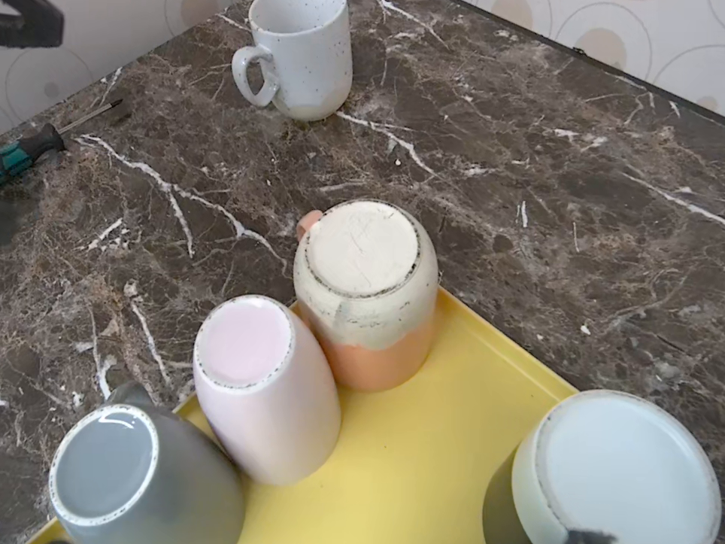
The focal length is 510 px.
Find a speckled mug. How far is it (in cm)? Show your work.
Pixel: (301, 50)
Opposite edges: (242, 48), (350, 48)
Apparent size = 350 - 242 = 108 px
True size ≈ 9.8 cm
Distance from the camera = focal length * true size / apparent size = 510 * 9.8 / 108 = 46.3 cm
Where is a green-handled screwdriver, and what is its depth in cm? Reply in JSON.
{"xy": [4, 163], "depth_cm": 50.6}
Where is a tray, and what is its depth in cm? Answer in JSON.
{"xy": [365, 536], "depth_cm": 29.6}
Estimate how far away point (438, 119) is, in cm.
48.8
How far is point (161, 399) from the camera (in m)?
0.365
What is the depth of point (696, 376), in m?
0.323
